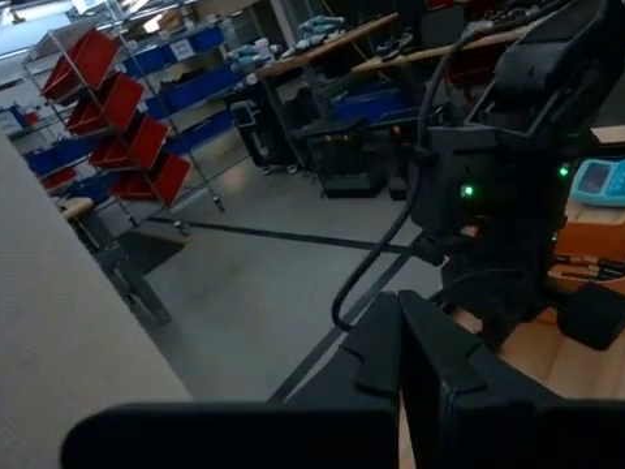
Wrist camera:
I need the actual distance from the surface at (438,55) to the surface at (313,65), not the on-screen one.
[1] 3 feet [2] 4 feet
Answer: [2] 4 feet
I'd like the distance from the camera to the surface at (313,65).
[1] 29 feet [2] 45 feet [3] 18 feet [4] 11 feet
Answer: [4] 11 feet
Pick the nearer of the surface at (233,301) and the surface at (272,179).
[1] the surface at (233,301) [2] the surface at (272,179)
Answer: [1] the surface at (233,301)
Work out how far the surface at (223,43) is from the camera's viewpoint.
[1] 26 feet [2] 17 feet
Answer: [2] 17 feet
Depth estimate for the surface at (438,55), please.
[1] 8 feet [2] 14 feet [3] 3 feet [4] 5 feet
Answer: [1] 8 feet
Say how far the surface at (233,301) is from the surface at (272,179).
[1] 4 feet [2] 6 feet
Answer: [2] 6 feet
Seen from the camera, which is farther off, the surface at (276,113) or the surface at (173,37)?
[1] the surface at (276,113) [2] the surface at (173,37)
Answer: [2] the surface at (173,37)
